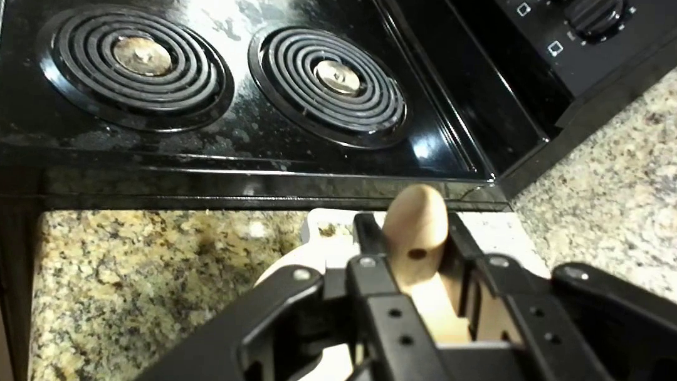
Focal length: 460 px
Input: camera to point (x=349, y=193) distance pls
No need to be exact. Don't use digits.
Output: Fifty-one centimetres
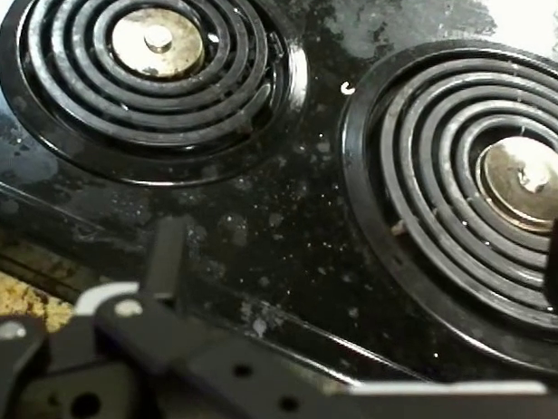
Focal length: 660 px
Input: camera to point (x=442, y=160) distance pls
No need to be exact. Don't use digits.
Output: Thirty-nine centimetres
